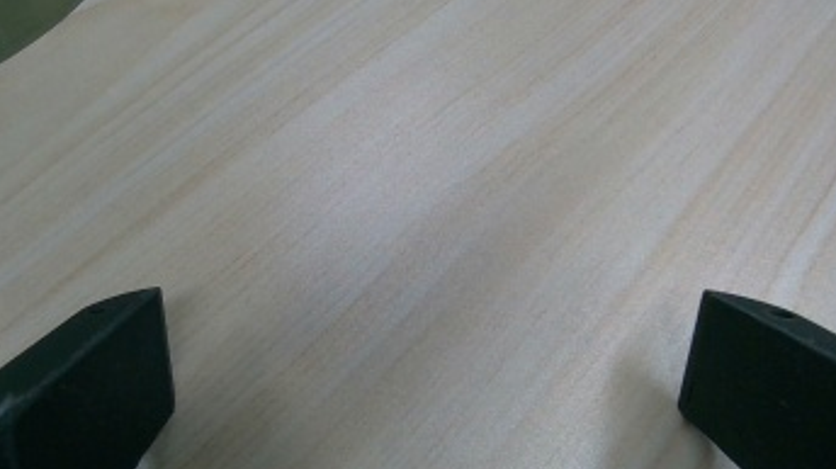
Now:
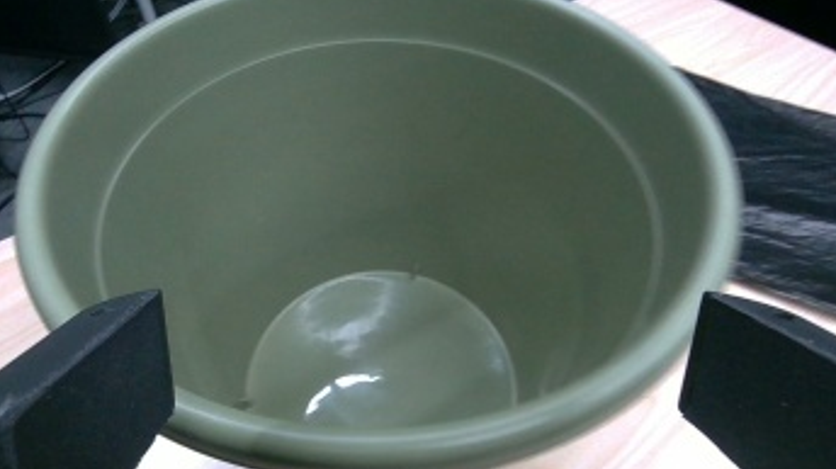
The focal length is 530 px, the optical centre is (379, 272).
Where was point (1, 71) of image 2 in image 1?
out of view
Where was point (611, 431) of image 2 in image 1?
out of view
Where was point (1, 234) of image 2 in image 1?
out of view
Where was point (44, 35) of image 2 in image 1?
out of view
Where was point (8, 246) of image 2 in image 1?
out of view
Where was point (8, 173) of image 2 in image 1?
out of view
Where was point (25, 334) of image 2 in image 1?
out of view
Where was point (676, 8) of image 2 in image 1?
out of view
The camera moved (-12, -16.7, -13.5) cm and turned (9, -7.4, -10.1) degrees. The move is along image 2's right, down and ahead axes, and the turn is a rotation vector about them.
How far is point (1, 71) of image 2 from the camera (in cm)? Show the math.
Match in image 1: out of view, so can't triangulate
Depth ≈ 170.8 cm
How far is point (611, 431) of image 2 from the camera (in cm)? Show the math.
Match in image 1: out of view, so can't triangulate
Depth ≈ 30.7 cm
